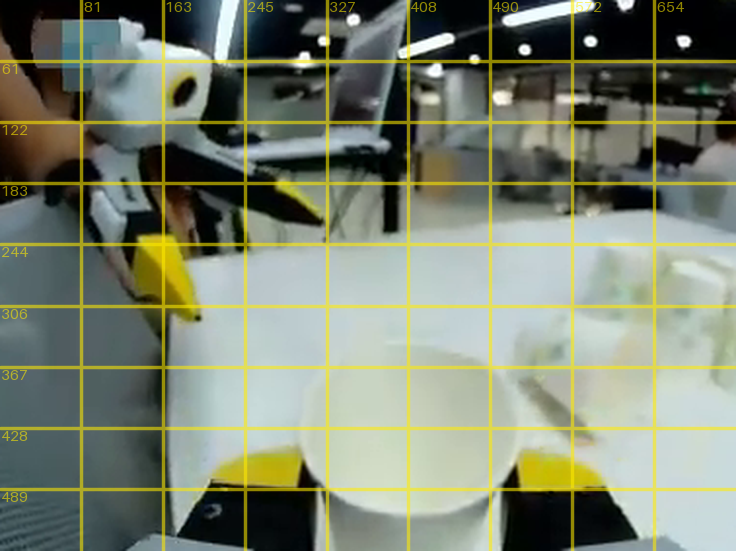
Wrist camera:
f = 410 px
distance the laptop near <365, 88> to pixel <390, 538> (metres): 0.718
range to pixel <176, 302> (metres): 0.181
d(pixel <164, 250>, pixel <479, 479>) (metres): 0.172
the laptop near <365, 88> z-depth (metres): 0.682
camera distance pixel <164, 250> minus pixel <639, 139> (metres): -4.123
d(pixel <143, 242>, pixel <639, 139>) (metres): 5.774
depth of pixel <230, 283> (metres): 0.470
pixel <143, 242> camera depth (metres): 0.181
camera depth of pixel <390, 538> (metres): 0.082
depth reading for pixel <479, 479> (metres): 0.086
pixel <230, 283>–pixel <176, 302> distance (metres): 0.298
